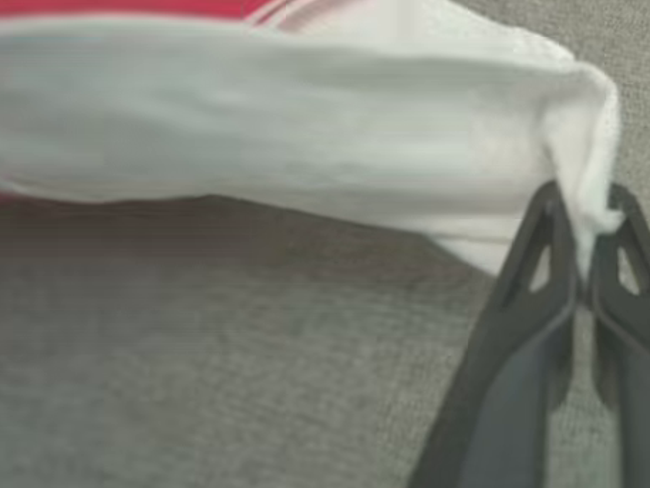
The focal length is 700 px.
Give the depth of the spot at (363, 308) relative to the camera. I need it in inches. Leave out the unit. 6.4
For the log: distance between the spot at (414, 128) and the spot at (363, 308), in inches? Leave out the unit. 2.0
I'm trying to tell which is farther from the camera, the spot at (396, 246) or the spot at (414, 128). spot at (396, 246)
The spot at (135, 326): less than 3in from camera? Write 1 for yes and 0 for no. 0
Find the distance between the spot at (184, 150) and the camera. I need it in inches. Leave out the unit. 5.6
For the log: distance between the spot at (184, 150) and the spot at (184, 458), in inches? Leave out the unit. 2.5
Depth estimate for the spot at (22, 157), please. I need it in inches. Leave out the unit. 6.1
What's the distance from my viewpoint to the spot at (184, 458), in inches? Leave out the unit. 6.3
